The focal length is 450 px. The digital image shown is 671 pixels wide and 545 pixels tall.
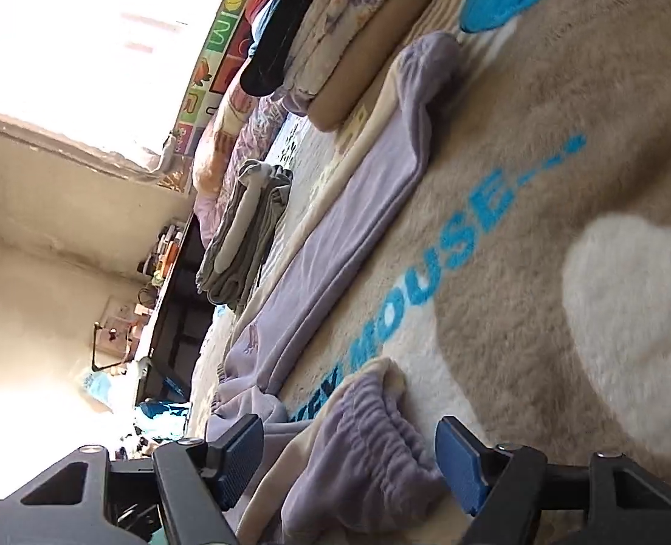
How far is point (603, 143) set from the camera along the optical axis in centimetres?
13.6

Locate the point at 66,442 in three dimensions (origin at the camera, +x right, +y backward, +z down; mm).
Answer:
(-1243, -1703, 741)

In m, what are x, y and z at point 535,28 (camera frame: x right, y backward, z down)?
(0.102, -0.196, -0.131)

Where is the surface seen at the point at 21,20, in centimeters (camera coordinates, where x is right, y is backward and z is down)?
(-150.3, -153.5, -125.9)

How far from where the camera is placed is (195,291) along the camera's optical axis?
2551 millimetres

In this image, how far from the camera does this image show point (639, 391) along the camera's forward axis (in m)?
0.103

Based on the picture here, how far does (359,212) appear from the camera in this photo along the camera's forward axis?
1.141 feet

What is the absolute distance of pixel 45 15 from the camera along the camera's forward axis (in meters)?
1.548

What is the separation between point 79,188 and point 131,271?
24.25 inches

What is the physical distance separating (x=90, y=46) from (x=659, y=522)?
7.535 ft

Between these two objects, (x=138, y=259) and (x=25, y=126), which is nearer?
(x=25, y=126)

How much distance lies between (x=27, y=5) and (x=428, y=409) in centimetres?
242.2

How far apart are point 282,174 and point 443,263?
1.828 ft

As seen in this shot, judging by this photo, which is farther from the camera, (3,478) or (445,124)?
(3,478)

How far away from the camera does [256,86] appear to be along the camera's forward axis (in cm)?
52.9

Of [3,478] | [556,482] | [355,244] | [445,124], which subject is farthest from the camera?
[3,478]

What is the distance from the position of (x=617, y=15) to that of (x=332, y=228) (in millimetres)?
297

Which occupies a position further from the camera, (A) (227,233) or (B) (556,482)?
(A) (227,233)

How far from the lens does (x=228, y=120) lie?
1532 mm

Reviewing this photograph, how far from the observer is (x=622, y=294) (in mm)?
116

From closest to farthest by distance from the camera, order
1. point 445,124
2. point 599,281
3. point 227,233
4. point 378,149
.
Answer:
point 599,281 < point 445,124 < point 378,149 < point 227,233

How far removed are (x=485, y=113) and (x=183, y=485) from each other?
0.713 ft

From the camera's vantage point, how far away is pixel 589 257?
132mm
